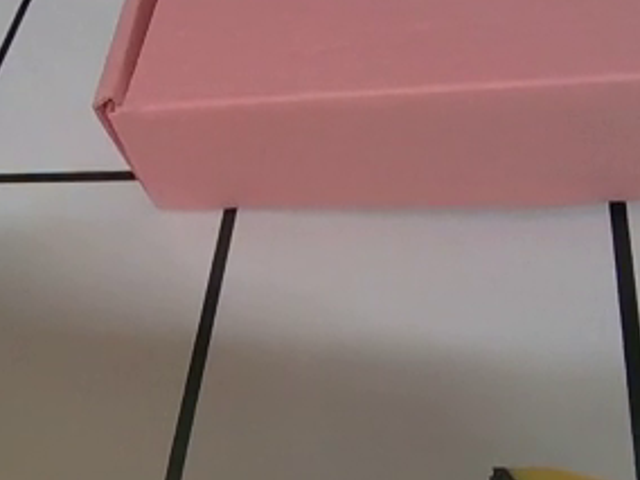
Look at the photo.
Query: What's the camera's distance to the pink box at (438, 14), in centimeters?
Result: 21.8 centimeters, roughly.
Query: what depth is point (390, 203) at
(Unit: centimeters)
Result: Around 23.6 centimeters.
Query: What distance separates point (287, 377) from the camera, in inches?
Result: The depth is 8.5 inches.
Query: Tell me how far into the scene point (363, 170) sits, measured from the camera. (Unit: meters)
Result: I'd say 0.227 meters.
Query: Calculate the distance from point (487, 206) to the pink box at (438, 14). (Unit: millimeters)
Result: Roughly 50 millimeters.
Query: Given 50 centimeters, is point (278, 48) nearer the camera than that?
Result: Yes.
